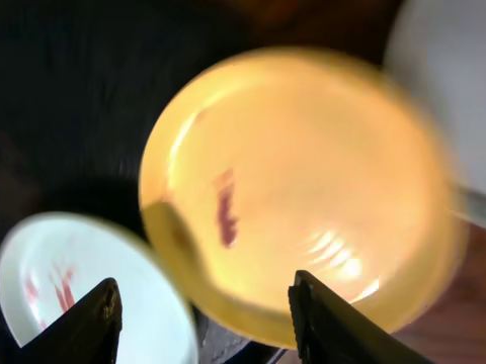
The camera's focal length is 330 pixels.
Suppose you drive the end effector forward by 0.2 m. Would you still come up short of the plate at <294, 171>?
No.

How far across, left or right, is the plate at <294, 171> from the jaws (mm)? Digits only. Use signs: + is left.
-60

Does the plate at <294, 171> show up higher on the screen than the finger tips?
Yes.

